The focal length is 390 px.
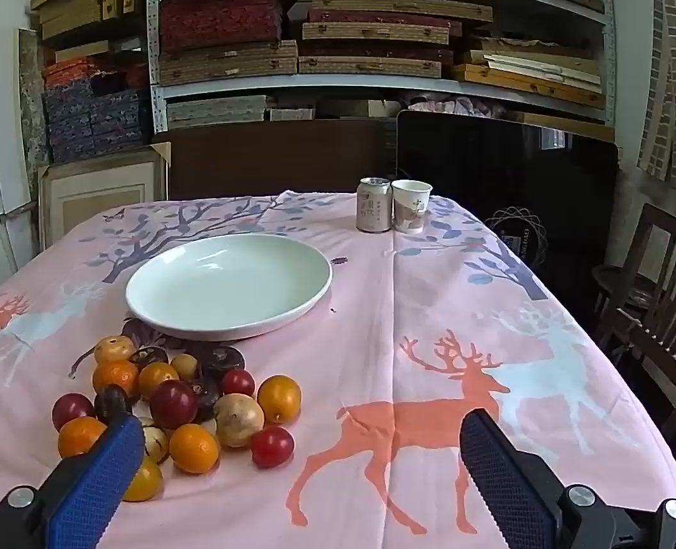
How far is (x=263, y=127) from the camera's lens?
1377mm

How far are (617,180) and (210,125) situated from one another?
1.72 meters

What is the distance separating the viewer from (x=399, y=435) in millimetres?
286

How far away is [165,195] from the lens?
4.507ft

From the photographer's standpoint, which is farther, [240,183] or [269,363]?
[240,183]

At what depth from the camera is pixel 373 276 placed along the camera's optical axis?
0.54 meters

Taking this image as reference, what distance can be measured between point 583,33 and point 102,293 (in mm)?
2097

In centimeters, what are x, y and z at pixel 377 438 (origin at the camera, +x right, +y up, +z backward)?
(3.2, -12.6, -28.4)

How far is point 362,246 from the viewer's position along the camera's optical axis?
0.64 m

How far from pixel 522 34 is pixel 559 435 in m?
1.96

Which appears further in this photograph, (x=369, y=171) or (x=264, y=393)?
(x=369, y=171)

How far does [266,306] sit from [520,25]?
194.9 cm

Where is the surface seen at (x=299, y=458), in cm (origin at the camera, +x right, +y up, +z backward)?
(-2.7, -13.5, -26.5)

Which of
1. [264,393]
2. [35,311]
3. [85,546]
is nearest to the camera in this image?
[85,546]

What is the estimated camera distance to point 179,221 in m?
0.76

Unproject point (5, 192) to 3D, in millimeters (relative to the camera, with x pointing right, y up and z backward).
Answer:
(-1367, 379, -1175)

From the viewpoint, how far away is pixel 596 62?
1248 mm

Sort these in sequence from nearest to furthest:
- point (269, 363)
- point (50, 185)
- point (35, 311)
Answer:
point (269, 363)
point (35, 311)
point (50, 185)

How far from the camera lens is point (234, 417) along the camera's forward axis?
0.26 m

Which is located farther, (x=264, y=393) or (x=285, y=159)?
(x=285, y=159)

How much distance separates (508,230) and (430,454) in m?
1.34

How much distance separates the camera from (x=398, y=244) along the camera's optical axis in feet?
2.12

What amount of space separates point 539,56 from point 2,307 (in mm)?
1834
